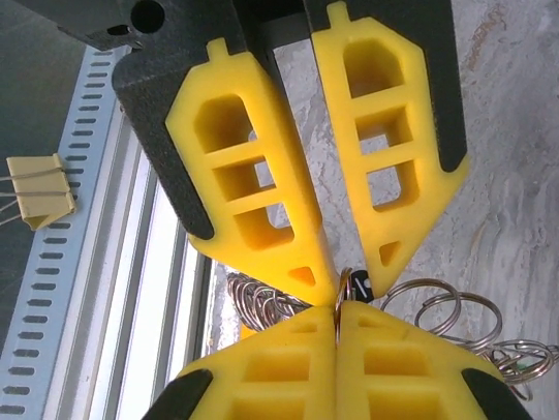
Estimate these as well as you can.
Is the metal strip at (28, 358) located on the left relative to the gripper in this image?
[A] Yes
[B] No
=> A
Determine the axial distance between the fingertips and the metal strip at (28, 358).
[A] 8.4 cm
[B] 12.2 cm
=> B
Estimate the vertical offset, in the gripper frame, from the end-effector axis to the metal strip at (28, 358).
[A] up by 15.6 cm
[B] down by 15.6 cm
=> B
